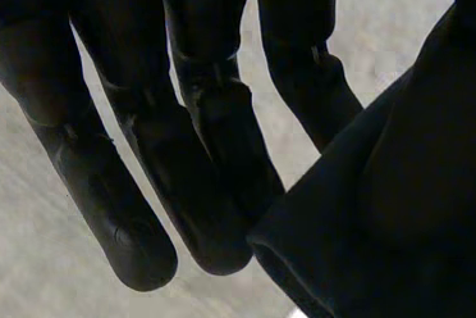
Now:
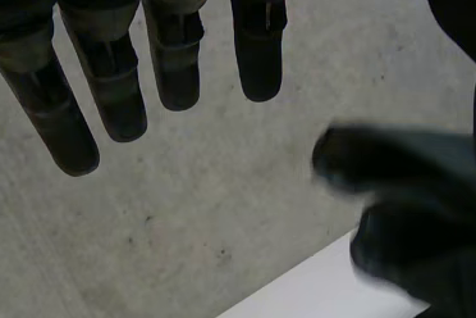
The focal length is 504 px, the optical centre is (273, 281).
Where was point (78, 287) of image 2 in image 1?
[180, 282]
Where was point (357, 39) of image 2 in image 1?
out of view
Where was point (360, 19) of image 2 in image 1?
out of view
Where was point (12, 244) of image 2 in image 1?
[96, 262]
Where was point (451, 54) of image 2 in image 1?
out of view
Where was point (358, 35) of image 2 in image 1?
out of view
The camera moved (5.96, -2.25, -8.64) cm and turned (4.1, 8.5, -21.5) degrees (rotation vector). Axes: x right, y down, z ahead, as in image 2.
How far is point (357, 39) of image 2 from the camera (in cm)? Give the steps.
Match in image 1: out of view, so can't triangulate
Depth by eye ≈ 86.8 cm
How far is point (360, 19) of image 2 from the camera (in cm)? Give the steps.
Match in image 1: out of view, so can't triangulate
Depth by eye ≈ 87.1 cm
